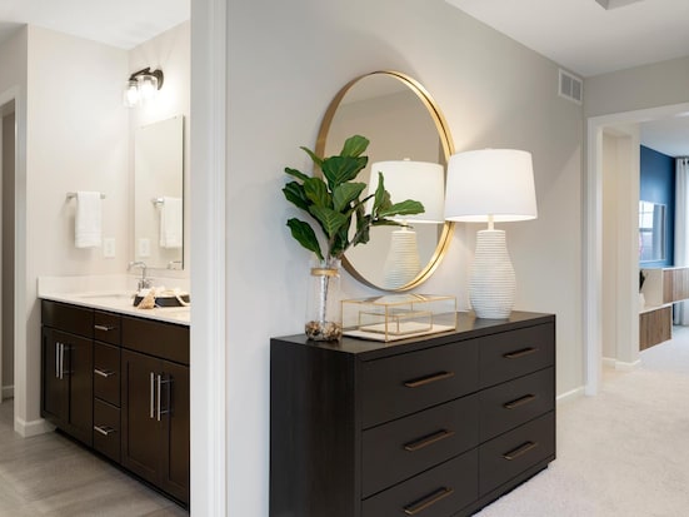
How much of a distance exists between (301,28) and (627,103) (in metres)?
2.96

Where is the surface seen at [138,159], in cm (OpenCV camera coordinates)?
(-134, -64, 372)

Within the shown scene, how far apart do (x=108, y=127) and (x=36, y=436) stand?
6.46ft

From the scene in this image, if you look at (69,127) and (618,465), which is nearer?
(618,465)

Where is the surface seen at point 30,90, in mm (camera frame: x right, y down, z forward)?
(-1885, -1006, 3431)

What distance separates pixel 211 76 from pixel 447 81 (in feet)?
5.10

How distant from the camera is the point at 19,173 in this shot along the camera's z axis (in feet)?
11.3

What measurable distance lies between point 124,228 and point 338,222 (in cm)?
225

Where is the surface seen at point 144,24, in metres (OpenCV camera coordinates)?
(-1.18, -1.38, 3.39)

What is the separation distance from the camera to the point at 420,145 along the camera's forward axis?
289 cm

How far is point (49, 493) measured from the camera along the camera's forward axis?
2.58 m

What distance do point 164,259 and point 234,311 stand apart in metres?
1.61

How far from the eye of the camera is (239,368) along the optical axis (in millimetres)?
2092

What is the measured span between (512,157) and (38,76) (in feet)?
9.20

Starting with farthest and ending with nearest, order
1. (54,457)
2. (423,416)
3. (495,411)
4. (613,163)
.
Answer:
(613,163) > (54,457) > (495,411) > (423,416)

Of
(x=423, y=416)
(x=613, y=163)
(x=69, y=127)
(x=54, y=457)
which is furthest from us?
(x=613, y=163)

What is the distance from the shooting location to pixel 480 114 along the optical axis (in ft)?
11.2

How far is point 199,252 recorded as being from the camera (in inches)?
81.1

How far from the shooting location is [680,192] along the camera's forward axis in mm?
8369

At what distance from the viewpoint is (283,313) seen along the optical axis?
2.24m

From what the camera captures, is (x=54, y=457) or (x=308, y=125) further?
(x=54, y=457)

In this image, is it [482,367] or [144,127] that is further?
[144,127]

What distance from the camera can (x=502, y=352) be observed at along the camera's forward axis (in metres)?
2.60
